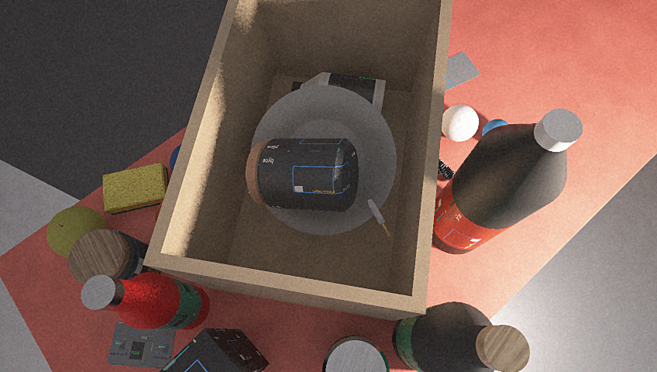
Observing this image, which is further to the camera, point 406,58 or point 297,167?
point 406,58

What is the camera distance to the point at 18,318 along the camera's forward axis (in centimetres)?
148.3

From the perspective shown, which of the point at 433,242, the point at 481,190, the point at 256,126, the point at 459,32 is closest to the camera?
the point at 481,190

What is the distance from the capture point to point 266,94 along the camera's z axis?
661 mm

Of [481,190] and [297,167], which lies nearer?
[481,190]

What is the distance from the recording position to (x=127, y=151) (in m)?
1.165

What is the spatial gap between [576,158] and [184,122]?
1035mm

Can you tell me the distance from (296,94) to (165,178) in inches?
10.33

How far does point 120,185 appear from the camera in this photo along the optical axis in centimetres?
61.2

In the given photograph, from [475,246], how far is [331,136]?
0.240m

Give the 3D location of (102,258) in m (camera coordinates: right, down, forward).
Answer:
(-0.271, 0.087, 0.487)

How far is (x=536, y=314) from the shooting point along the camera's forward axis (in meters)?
1.451

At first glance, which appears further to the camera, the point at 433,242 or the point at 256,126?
the point at 256,126

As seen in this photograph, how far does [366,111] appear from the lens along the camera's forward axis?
1.615ft

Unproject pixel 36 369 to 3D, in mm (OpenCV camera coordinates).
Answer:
(-1023, 643, 1423)

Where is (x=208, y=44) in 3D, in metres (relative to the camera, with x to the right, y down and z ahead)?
(-0.317, -0.372, 1.067)

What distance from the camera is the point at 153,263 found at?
1.229ft

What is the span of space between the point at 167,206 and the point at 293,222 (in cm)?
17.2

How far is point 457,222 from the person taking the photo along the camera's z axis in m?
0.476

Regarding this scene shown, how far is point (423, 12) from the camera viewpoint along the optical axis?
513 mm

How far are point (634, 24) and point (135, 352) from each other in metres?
0.972

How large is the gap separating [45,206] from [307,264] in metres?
1.518

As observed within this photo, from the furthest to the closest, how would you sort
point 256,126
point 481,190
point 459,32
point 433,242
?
point 459,32
point 256,126
point 433,242
point 481,190
